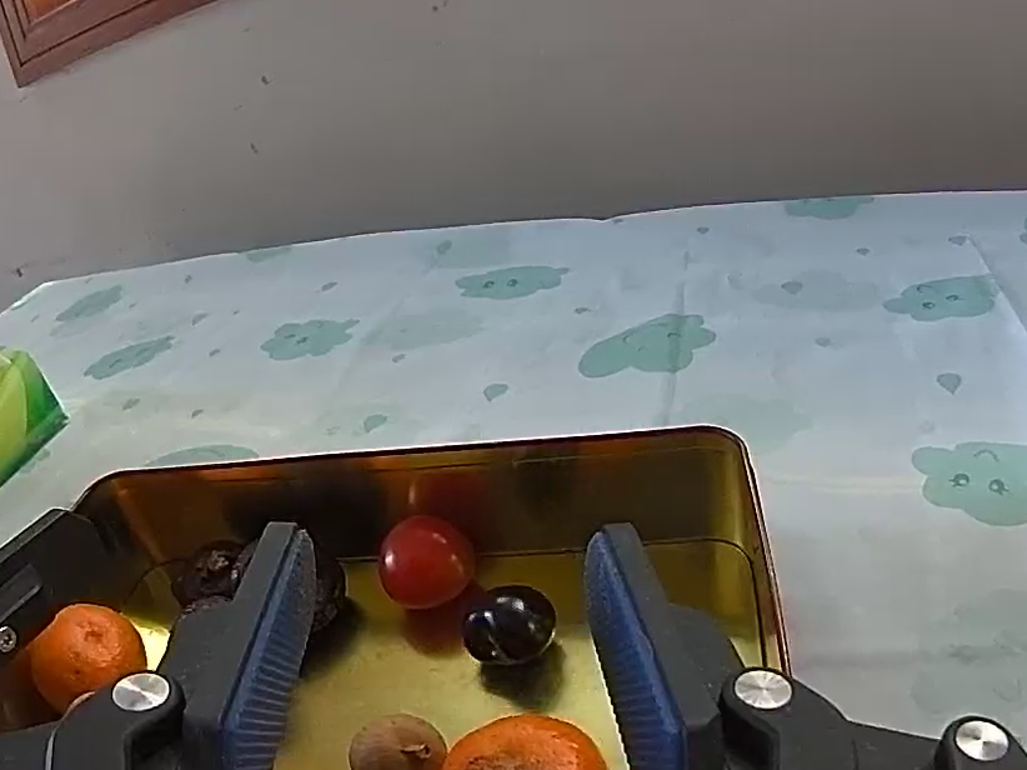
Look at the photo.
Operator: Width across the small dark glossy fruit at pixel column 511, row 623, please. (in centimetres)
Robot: Best guess: 2.7 cm.
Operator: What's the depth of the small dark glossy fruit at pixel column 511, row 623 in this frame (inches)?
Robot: The camera is 8.3 in from the small dark glossy fruit at pixel column 511, row 623.
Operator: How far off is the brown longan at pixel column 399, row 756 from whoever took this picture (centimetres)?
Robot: It's 17.8 cm away.
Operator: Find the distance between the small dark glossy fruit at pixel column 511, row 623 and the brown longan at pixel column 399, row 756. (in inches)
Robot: Straight line: 2.0 in.
